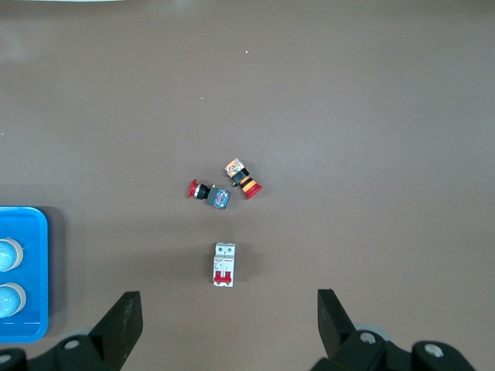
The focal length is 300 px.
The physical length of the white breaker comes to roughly 8 cm.
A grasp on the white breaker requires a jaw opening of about 4 cm.
